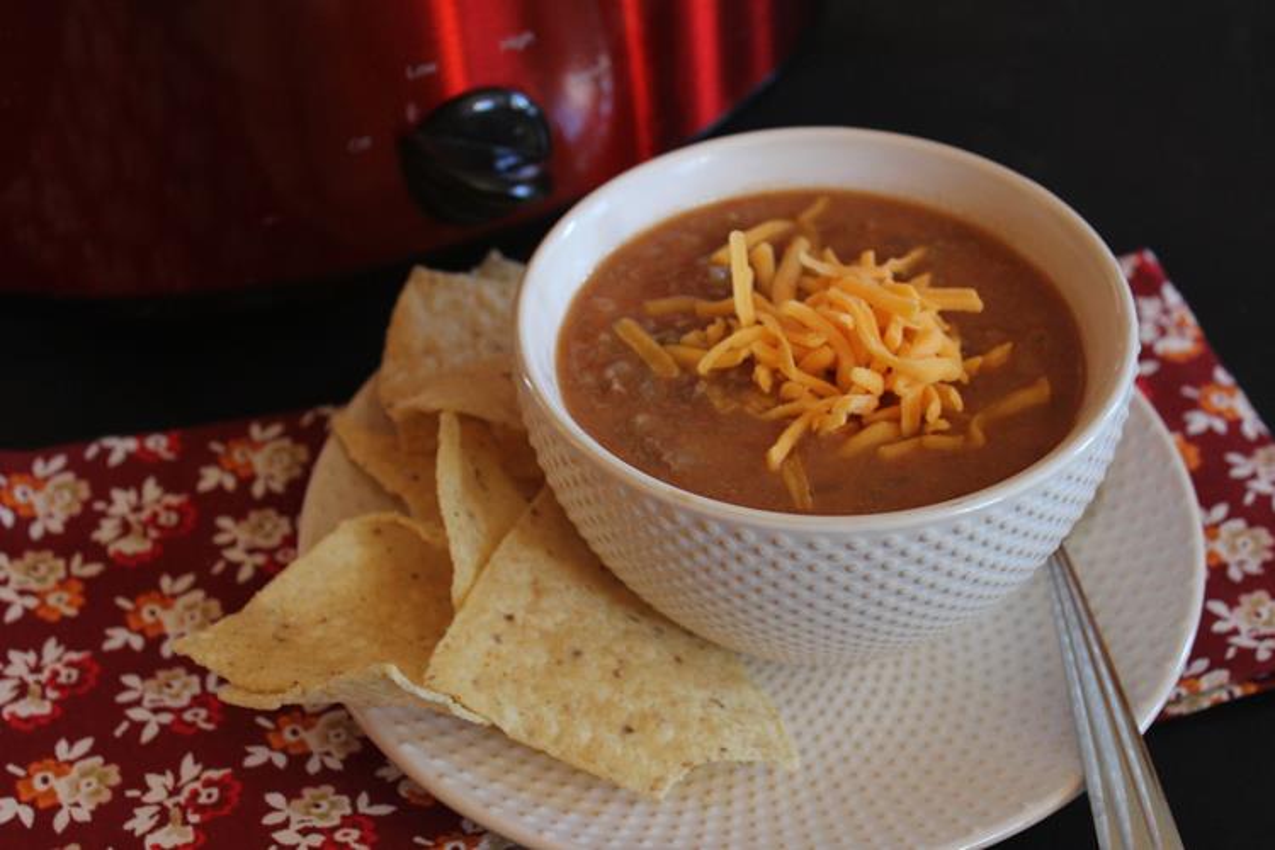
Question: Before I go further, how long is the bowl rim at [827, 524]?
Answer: The object referred to as the bowl rim at [827, 524] is roughly 13.2 centimeters long.

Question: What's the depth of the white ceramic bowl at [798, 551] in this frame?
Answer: The estimated depth of the white ceramic bowl at [798, 551] from the camera is 46.2 centimeters.

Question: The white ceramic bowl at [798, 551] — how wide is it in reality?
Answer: The width across the white ceramic bowl at [798, 551] works out to 13.4 centimeters.

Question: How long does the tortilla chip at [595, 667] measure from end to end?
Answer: From one end to the other, the tortilla chip at [595, 667] is roughly 8.4 centimeters.

